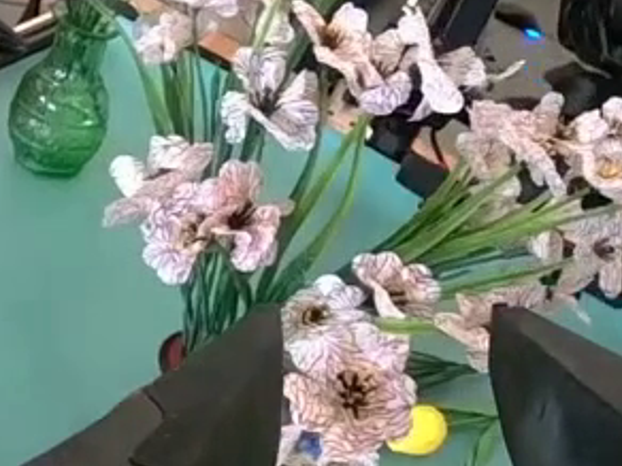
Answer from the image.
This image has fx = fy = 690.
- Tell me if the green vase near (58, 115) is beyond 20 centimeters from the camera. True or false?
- True.
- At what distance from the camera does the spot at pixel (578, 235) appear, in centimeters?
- 26.9 centimeters.
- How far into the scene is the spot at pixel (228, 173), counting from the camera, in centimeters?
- 20.0 centimeters.
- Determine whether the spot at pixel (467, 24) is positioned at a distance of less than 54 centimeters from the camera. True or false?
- False.
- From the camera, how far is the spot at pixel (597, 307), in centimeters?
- 77.3 centimeters.
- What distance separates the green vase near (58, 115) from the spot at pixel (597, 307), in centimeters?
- 59.7 centimeters.
